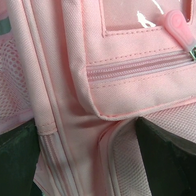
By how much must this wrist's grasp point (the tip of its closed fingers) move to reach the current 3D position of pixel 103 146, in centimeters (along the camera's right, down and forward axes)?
(1.1, 1.7, -1.9)

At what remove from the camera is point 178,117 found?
14.5cm

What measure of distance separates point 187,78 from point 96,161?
0.099 meters

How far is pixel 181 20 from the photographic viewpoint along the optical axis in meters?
0.129

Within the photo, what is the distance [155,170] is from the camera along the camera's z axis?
10.8 cm

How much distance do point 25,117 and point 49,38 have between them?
0.060 m

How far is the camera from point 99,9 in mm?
113

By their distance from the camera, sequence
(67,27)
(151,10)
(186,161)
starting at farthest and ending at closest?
(151,10)
(67,27)
(186,161)

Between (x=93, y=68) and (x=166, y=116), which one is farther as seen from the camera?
(x=166, y=116)

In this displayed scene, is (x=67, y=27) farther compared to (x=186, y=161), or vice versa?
(x=67, y=27)

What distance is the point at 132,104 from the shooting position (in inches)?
5.02

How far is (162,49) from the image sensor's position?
0.133m

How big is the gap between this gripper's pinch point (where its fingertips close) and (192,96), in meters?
0.089

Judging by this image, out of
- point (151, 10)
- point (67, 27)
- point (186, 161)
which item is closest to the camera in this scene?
point (186, 161)

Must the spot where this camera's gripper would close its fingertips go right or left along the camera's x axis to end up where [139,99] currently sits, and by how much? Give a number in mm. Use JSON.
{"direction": "right", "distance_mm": 37}

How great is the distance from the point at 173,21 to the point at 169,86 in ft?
0.155

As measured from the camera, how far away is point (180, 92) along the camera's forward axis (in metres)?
0.145

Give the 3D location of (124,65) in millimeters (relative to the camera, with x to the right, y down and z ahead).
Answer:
(19, -22, 125)

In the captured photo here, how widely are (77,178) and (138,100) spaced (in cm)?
7.3

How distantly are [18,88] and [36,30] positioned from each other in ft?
0.140

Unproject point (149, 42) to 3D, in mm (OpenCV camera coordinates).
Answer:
(37, -40, 129)

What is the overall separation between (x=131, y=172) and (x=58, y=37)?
0.357ft

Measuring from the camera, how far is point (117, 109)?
12.5 centimetres

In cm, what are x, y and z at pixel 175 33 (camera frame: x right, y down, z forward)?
(5.6, -4.7, 13.0)

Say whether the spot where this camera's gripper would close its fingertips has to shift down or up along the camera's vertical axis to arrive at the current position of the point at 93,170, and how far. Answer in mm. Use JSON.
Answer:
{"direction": "down", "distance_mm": 38}

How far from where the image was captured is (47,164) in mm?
121

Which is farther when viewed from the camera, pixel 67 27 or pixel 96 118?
pixel 96 118
